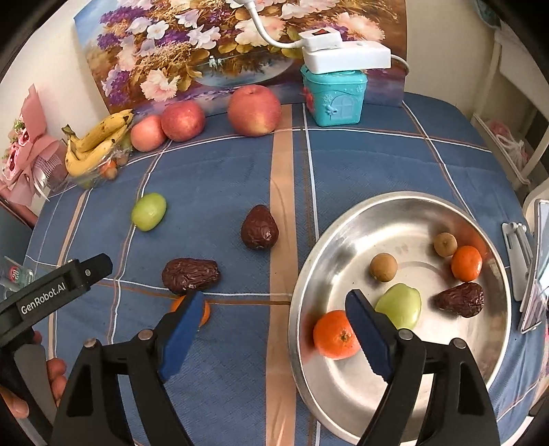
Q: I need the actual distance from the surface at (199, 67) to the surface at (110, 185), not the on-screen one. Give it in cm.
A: Looks like 26.6 centimeters.
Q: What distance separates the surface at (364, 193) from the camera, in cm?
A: 20.3 centimeters.
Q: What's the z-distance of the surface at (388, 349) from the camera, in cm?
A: Around 6.2 centimeters.
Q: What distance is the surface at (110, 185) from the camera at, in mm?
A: About 302 millimeters from the camera.
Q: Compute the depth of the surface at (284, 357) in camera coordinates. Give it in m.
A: About 0.156 meters.
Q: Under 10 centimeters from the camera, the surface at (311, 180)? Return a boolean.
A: False
